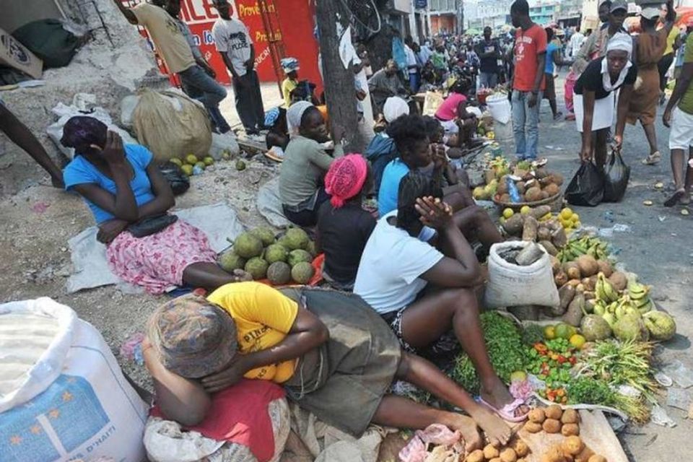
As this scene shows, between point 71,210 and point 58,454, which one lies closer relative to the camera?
point 58,454

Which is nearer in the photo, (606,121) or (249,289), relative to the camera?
(249,289)

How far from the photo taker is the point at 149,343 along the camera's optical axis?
2062mm

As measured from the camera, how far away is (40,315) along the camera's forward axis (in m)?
1.88

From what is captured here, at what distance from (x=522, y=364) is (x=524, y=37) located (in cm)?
432

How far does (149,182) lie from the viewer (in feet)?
11.2

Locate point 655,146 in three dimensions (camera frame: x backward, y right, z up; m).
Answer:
(-5.27, 3.69, 1.02)

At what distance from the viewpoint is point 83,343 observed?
1.83 meters

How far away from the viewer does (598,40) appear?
6.66m

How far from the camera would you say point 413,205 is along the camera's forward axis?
2.40m

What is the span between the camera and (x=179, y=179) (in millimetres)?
4520

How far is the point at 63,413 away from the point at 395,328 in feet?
5.32

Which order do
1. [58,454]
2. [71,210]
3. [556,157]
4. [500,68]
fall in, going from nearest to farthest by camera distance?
1. [58,454]
2. [71,210]
3. [556,157]
4. [500,68]

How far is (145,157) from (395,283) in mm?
2239

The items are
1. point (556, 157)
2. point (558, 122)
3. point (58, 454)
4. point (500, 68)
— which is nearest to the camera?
point (58, 454)

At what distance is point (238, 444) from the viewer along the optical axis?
1977 millimetres

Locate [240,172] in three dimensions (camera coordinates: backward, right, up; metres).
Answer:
(-5.16, -1.24, 0.68)

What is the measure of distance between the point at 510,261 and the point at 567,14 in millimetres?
51126

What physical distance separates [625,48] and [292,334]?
399cm

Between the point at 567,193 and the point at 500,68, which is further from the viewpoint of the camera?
the point at 500,68

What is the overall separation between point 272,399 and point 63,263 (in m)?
2.53

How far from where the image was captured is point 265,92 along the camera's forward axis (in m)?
11.4

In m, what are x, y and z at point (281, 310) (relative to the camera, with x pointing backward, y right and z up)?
(-2.12, -0.31, -0.38)
